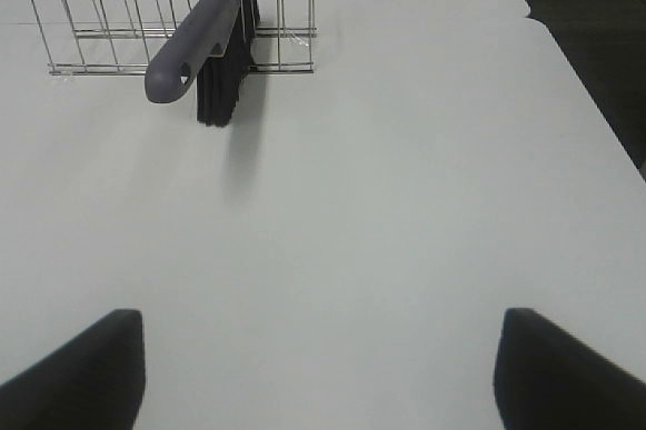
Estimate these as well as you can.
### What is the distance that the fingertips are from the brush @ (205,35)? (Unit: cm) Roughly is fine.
36 centimetres

